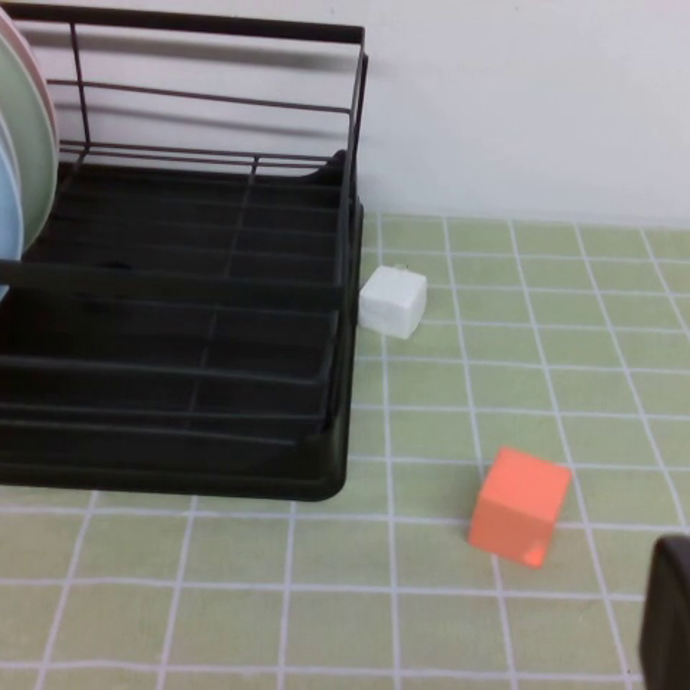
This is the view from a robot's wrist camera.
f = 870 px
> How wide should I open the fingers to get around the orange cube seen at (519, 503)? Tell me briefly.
Around 38 mm, I'd say.
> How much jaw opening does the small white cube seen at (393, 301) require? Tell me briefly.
roughly 45 mm
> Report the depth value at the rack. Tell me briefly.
Somewhere near 551 mm.
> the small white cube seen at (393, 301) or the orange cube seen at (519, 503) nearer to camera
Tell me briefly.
Should be the orange cube.
